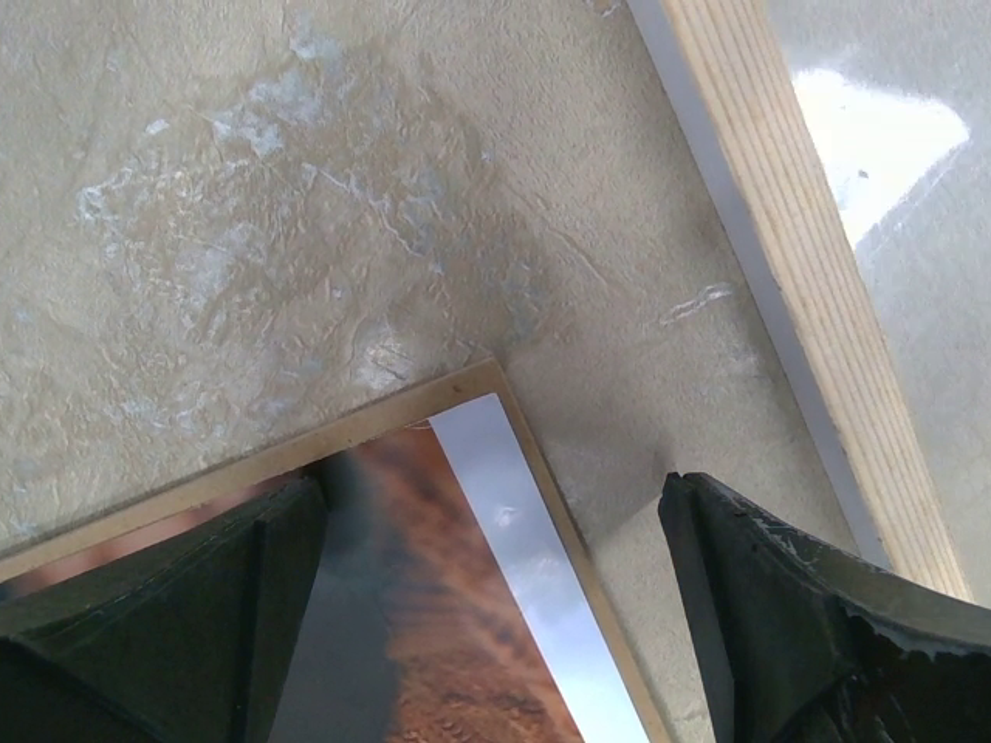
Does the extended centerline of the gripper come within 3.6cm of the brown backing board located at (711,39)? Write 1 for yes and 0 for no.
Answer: 0
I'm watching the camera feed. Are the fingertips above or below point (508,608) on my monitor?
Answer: above
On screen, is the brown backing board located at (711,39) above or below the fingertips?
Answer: above
